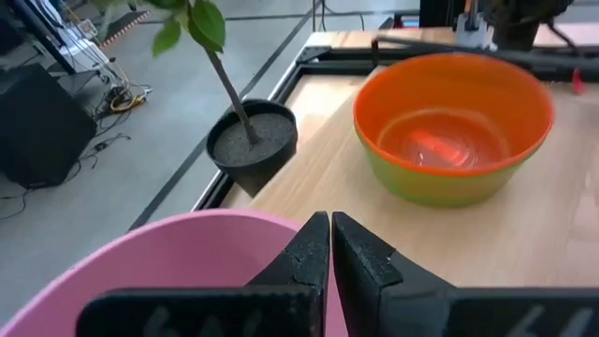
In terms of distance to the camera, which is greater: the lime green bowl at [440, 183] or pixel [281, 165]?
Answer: pixel [281, 165]
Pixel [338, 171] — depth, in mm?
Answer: 248 millimetres
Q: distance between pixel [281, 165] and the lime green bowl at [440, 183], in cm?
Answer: 21.9 centimetres
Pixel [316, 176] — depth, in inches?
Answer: 9.9 inches
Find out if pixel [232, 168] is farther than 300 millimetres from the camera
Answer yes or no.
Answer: yes
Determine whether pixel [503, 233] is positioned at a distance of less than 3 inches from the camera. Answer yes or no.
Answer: no
